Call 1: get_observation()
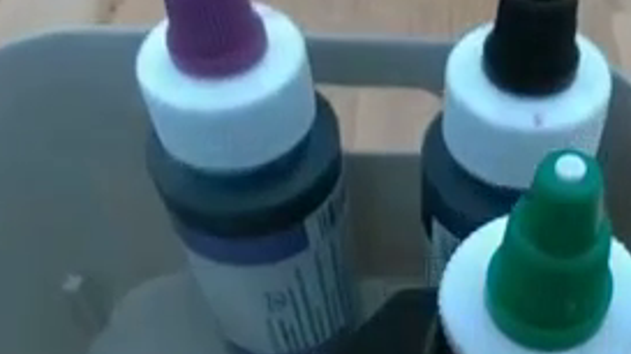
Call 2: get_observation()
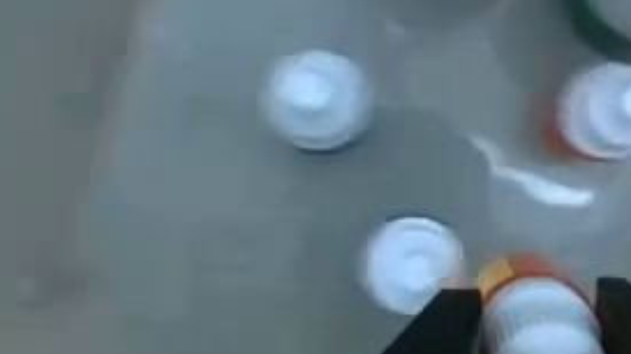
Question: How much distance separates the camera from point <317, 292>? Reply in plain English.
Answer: From the look of it, point <317, 292> is 170 millimetres from the camera.

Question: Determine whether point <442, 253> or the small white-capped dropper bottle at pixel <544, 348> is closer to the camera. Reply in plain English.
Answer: Looking at point <442, 253> and the small white-capped dropper bottle at pixel <544, 348>, the camera sits closer to the small white-capped dropper bottle at pixel <544, 348>.

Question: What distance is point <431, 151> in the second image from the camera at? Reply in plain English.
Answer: In camera coordinates, point <431, 151> in the second image has a depth of 167 millimetres.

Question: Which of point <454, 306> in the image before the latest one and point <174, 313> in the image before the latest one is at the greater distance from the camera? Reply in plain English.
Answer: Between point <454, 306> in the image before the latest one and point <174, 313> in the image before the latest one, the one lying at greater depth is point <174, 313> in the image before the latest one.

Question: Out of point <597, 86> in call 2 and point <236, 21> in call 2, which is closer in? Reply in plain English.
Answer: Of the two, point <597, 86> in call 2 and point <236, 21> in call 2, the one nearest the camera is point <597, 86> in call 2.

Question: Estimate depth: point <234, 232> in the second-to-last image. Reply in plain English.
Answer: The photo places point <234, 232> in the second-to-last image at a depth of 133 millimetres.

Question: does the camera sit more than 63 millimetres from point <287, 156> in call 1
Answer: yes

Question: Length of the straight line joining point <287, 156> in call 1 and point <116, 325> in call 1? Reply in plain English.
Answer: The distance from point <287, 156> in call 1 to point <116, 325> in call 1 is 102 millimetres.

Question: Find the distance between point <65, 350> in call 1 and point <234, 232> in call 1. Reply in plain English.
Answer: The distance separating point <65, 350> in call 1 and point <234, 232> in call 1 is roughly 84 millimetres.

